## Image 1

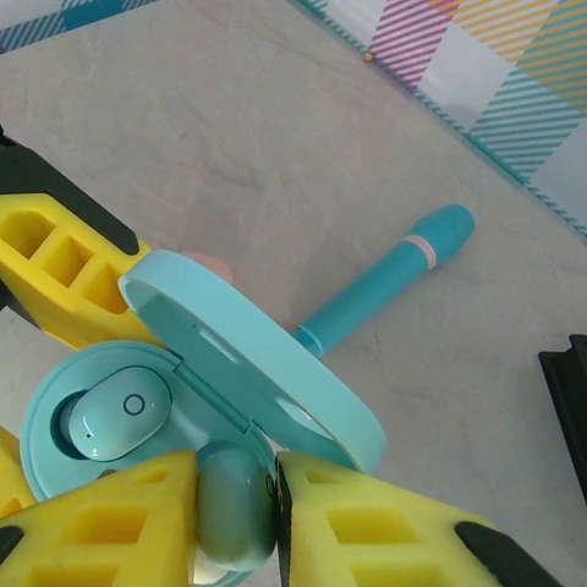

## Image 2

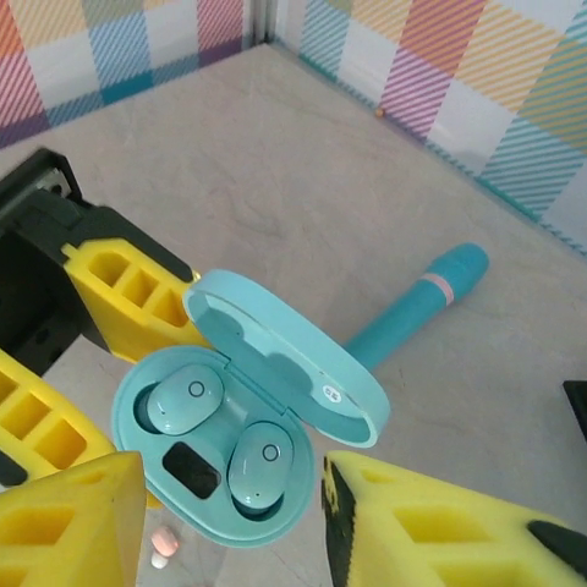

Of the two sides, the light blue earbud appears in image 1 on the left.
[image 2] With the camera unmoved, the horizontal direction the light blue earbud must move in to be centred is right.
